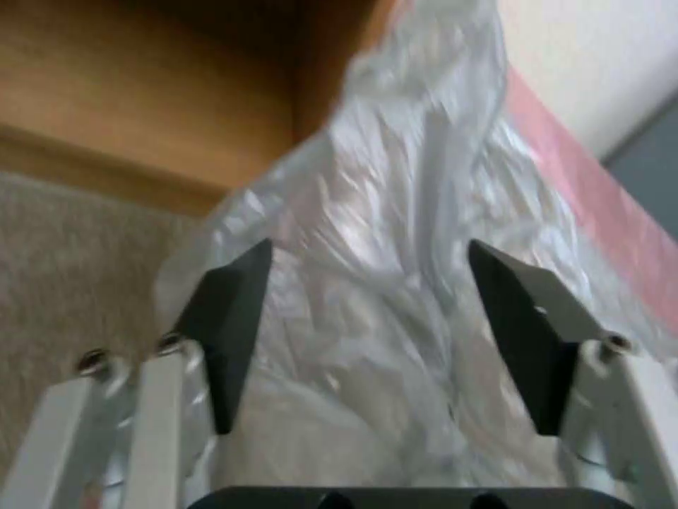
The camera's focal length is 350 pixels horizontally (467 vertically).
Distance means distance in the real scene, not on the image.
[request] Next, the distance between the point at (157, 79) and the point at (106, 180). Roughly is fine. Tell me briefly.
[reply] They're about 10 cm apart.
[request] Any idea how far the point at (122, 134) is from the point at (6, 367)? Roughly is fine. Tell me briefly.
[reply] Just about 19 cm.
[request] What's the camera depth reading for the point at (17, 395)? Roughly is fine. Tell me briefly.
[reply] About 30 cm from the camera.
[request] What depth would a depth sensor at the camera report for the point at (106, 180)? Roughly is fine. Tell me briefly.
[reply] 37 cm or so.
